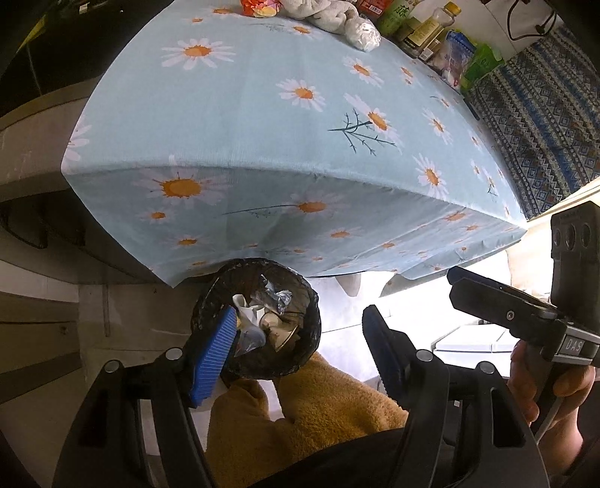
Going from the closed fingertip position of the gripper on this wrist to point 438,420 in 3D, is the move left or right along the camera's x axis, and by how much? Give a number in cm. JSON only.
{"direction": "right", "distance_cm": 4.0}

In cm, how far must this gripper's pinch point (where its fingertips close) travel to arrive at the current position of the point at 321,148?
10.5

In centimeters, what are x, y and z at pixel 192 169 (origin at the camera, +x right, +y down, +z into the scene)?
(-6.1, -4.5, 11.3)

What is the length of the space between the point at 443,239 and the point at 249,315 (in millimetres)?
430

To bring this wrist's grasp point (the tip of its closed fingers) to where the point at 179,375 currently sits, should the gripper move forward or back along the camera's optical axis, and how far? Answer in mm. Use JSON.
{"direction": "back", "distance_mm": 66}

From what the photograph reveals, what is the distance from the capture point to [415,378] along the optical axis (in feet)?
0.219

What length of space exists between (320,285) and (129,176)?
104.5cm

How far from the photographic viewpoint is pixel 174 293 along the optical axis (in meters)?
0.807

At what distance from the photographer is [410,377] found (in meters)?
0.068

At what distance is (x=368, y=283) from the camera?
1225 mm

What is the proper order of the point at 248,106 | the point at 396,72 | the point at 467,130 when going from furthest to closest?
the point at 467,130 > the point at 396,72 > the point at 248,106

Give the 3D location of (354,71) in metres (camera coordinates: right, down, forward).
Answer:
(0.061, -0.204, 0.200)

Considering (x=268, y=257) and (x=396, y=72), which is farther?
(x=268, y=257)

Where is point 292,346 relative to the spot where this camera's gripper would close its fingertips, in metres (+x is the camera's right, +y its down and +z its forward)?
(-0.018, 0.172, 0.342)

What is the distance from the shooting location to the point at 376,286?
1.238 metres

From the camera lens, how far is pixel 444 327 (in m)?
1.393

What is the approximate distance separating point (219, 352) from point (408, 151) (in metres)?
0.220

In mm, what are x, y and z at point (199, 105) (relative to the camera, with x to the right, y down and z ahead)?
(-64, -92, 115)

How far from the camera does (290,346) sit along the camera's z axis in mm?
475

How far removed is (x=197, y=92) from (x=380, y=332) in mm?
177

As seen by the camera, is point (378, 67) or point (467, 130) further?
point (467, 130)

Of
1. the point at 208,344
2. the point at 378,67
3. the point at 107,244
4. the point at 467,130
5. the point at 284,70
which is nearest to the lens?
the point at 208,344

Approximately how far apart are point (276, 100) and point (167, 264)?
0.950 feet

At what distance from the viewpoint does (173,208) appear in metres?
0.156

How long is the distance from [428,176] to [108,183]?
260 millimetres

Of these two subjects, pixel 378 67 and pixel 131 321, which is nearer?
pixel 378 67

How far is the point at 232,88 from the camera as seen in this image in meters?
0.128
